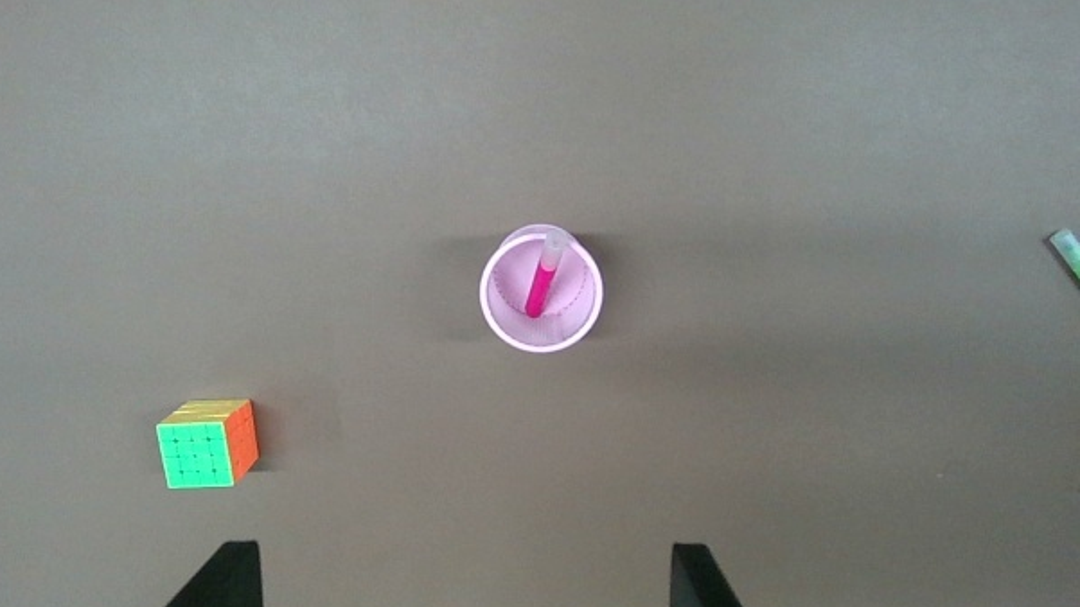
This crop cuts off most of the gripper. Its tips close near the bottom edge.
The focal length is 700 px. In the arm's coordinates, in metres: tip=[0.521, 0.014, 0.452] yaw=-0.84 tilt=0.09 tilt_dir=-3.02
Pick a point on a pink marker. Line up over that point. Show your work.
Pink marker: at (543, 284)
Where the gripper would land: (525, 309)
Error right in the image: about 0.016 m
Error up in the image: about 0.026 m
Image right, in the arm's axes = (cos(yaw), sin(yaw)) = (cos(-0.84), sin(-0.84)) = (0.667, -0.745)
Image up, in the arm's axes = (-sin(yaw), cos(yaw)) = (0.745, 0.667)
Move = error right * image right + error up * image up = 0.016 * (0.667, -0.745) + 0.026 * (0.745, 0.667) = (0.030, 0.005) m
Target = tip + move = (0.521, 0.014) + (0.030, 0.005) = (0.551, 0.019) m
Distance to move = sqrt(0.030^2 + 0.005^2) = 0.030 m
Already lined up (within 0.02 m)? 0.030 >= 0.02, so no
